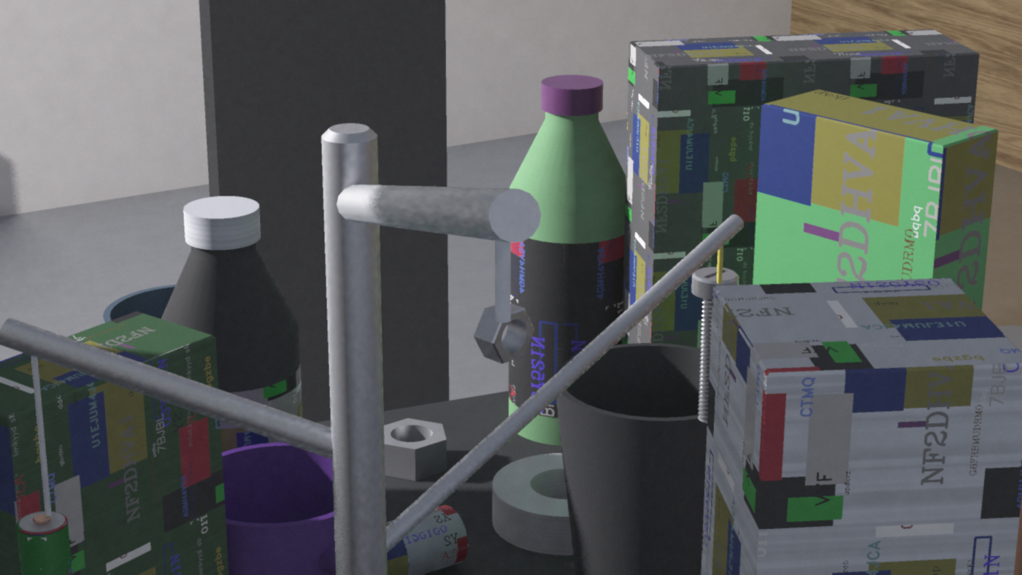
The distance between the lens and the bottle at x=567, y=241 is 90.9 cm.
The camera is separated from the nut at x=512, y=338 by 35.3 cm.
From where the picture was taken, the surface at x=825, y=128 is about 77.9 cm away.
The distance of the surface at x=662, y=306 from the nut at x=512, y=338 is about 52.8 cm.
Comparing the surface at x=608, y=255 and the surface at x=542, y=0, the more distant object is the surface at x=542, y=0.
The distance between the camera and the surface at x=788, y=514 comes out to 49.8 cm.
Between the surface at x=106, y=117 and the surface at x=662, y=306, the nearer to the camera turns out to be the surface at x=662, y=306.
